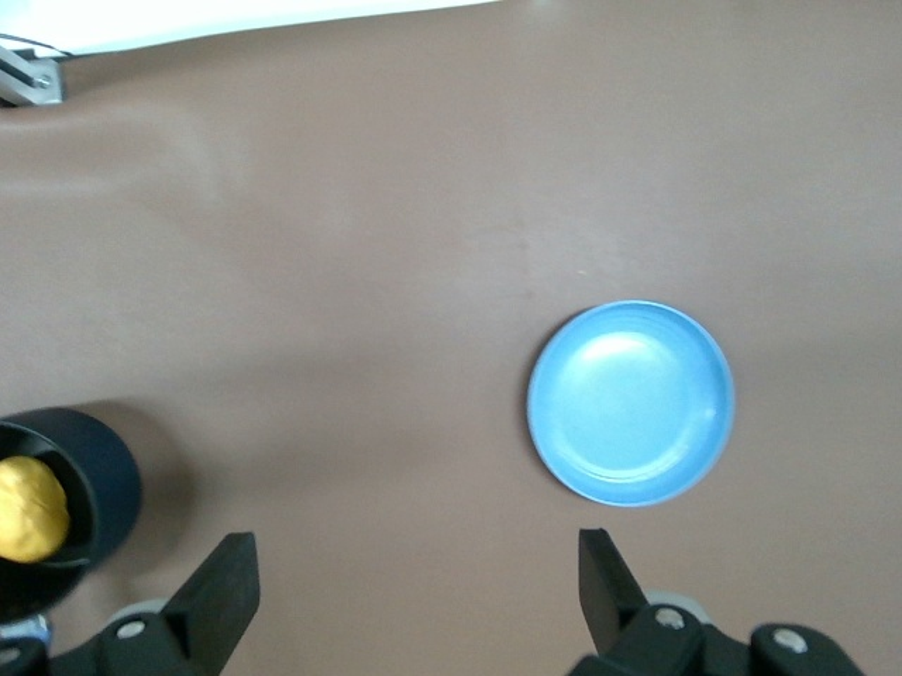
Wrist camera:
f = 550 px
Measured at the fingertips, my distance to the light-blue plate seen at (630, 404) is 0.413 meters.
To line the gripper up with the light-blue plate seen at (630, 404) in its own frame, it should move 0.187 meters right and 0.046 meters down.
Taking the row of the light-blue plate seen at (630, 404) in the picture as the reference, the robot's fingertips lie below it.
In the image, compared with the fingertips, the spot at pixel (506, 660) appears lower.
